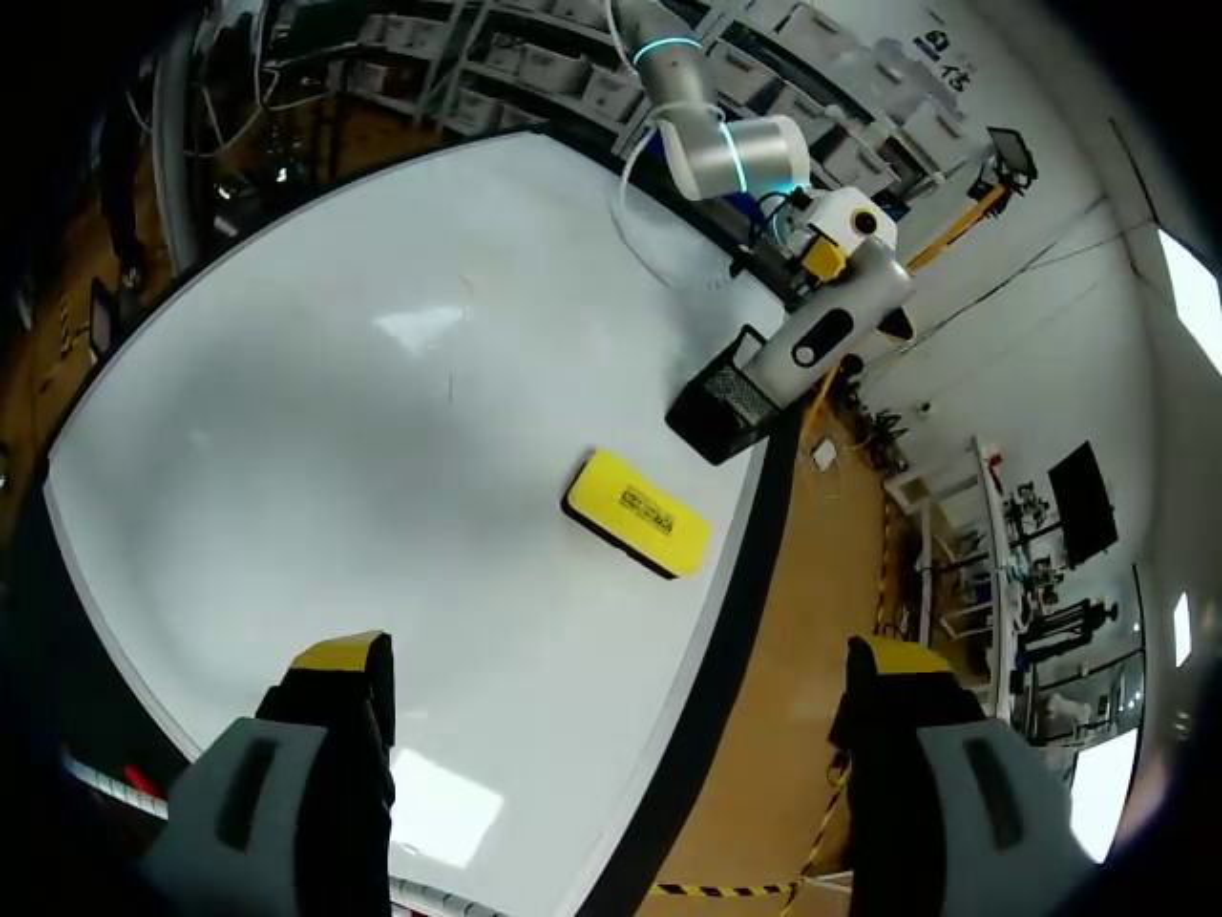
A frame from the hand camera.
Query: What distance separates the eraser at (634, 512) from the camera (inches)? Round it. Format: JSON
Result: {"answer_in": 11}
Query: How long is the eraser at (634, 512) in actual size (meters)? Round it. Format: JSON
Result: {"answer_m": 0.11}
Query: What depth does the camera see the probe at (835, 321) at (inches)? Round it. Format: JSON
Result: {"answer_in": 9}
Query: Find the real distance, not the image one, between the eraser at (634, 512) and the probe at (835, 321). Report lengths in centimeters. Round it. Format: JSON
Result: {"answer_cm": 20}
